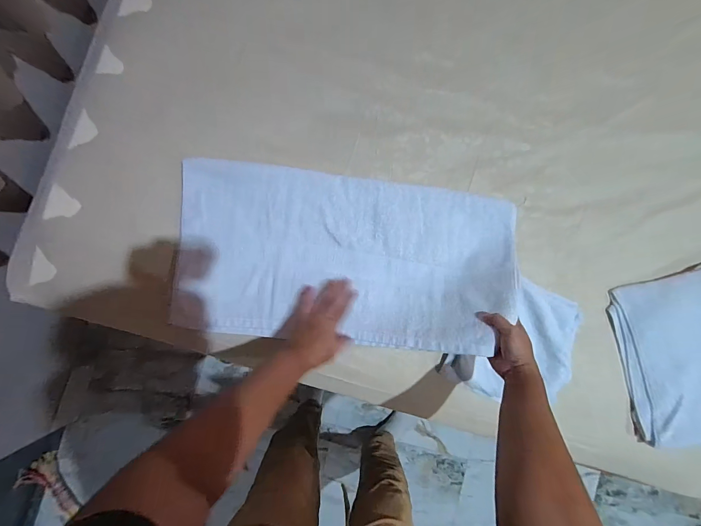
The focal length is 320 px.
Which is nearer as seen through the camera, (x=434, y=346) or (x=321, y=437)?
(x=434, y=346)

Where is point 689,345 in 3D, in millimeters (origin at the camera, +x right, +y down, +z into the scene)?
(656, 161, 616)

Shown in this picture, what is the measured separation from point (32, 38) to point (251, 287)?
0.60m

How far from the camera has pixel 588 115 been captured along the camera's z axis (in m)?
0.67

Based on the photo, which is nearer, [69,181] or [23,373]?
[69,181]

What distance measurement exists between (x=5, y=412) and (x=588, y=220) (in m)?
1.49

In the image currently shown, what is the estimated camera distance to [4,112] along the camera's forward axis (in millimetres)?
568

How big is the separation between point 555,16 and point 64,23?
983 mm

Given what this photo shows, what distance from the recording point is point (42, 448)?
986mm

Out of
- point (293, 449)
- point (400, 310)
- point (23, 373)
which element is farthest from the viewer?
point (23, 373)

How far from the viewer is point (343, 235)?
0.62m

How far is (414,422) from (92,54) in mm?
1304

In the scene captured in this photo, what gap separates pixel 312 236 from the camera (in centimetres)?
61.8

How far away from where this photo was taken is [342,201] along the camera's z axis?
0.62 meters

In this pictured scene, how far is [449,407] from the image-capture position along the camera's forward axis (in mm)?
1130

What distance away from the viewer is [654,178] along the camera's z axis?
2.086 ft

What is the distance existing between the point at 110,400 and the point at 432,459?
3.748 ft

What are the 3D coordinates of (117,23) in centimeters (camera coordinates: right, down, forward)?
(-44.9, -46.1, 61.2)

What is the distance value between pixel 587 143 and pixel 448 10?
1.295ft

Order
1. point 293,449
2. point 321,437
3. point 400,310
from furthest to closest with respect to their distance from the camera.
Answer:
point 321,437, point 293,449, point 400,310

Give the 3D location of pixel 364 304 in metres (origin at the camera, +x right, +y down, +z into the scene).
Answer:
(0.027, 0.081, 0.619)

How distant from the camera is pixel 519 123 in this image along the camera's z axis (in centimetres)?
66.9
